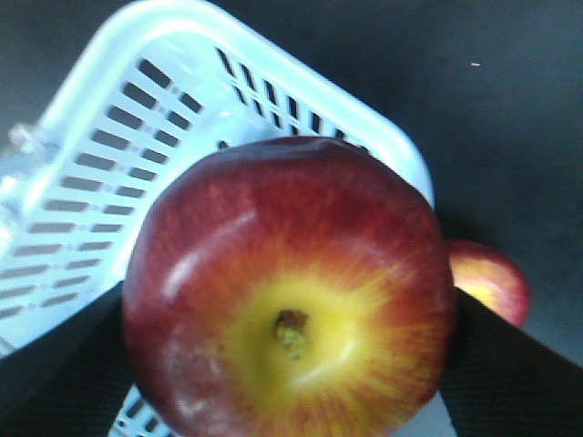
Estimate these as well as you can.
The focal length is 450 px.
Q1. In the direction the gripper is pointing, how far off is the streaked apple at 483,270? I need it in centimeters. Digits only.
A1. 17.2

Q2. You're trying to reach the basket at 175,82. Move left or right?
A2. left

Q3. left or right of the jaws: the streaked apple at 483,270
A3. right

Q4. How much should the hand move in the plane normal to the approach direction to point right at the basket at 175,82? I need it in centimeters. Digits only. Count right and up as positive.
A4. [-7.4, 3.9]

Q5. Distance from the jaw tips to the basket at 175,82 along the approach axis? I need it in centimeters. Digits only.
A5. 20.0

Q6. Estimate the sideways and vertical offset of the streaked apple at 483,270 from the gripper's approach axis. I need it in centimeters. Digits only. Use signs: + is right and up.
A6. [13.2, -8.4]

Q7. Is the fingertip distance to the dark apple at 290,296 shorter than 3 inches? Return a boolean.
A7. True

